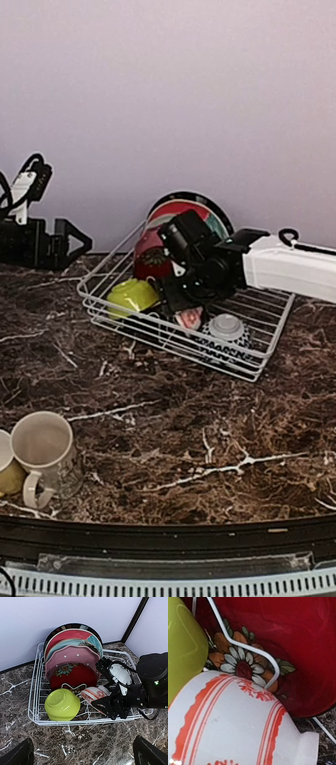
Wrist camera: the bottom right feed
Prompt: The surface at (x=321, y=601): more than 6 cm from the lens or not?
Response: yes

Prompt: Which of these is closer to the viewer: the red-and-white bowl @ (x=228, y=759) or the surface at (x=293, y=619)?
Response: red-and-white bowl @ (x=228, y=759)

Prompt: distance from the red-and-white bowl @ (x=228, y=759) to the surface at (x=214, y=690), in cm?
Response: 2.8

